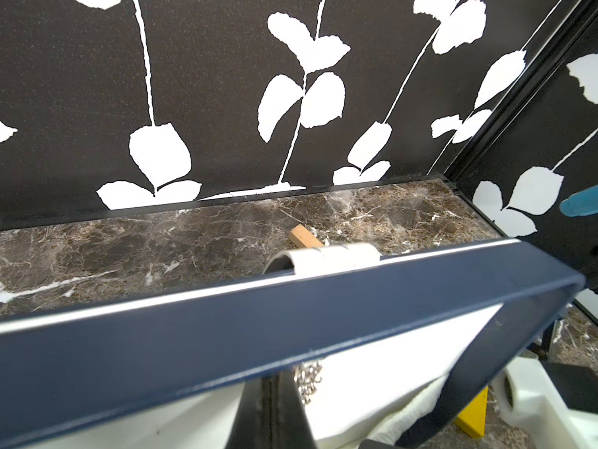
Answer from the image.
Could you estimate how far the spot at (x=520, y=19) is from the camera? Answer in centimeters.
44.2 centimeters
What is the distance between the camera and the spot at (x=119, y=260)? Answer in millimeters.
296 millimeters
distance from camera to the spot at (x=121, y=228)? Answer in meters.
0.320 meters
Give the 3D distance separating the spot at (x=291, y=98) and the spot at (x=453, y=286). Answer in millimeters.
315 millimeters
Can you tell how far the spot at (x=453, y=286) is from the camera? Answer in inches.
4.1 inches
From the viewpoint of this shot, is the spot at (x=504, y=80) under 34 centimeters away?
No
